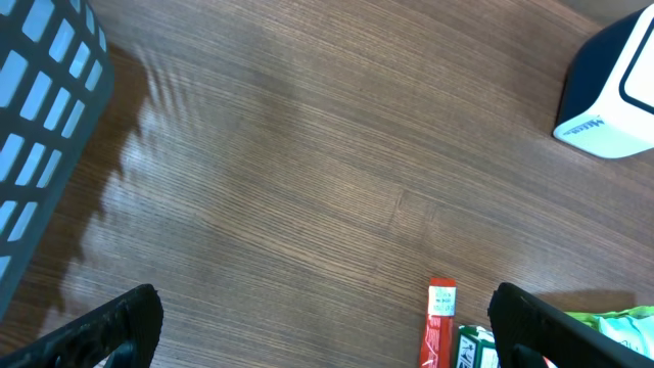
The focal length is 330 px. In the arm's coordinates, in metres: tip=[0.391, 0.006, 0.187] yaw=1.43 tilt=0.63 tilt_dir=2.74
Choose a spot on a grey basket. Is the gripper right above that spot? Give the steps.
Grey basket: at (57, 70)
Spot straight below the gripper: (283, 257)
Error right in the picture ≈ -0.141 m
Error up in the picture ≈ 0.113 m
Picture right, in the arm's axes = (cos(yaw), sin(yaw)) = (cos(1.43), sin(1.43)) = (0.140, 0.990)
Picture up, in the arm's axes = (-sin(yaw), cos(yaw)) = (-0.990, 0.140)
Move = error right * picture right + error up * picture up = -0.141 * (0.140, 0.990) + 0.113 * (-0.990, 0.140) = (-0.132, -0.124) m
Target = tip + move = (0.391, 0.006) + (-0.132, -0.124) = (0.259, -0.118) m
Distance to move = sqrt((-0.132)^2 + (-0.124)^2) = 0.181 m
Lined up (within 0.02 m)? 0.181 >= 0.02, so no
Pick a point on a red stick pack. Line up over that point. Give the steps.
Red stick pack: at (439, 321)
Spot straight below the gripper: (283, 257)
Error right in the picture ≈ 0.145 m
Error up in the picture ≈ -0.058 m
Picture right, in the arm's axes = (cos(yaw), sin(yaw)) = (cos(1.43), sin(1.43)) = (0.140, 0.990)
Picture up, in the arm's axes = (-sin(yaw), cos(yaw)) = (-0.990, 0.140)
Move = error right * picture right + error up * picture up = 0.145 * (0.140, 0.990) + (-0.058) * (-0.990, 0.140) = (0.078, 0.135) m
Target = tip + move = (0.391, 0.006) + (0.078, 0.135) = (0.469, 0.141) m
Distance to move = sqrt(0.078^2 + 0.135^2) = 0.156 m
Already lined up (within 0.02 m)? 0.156 >= 0.02, so no
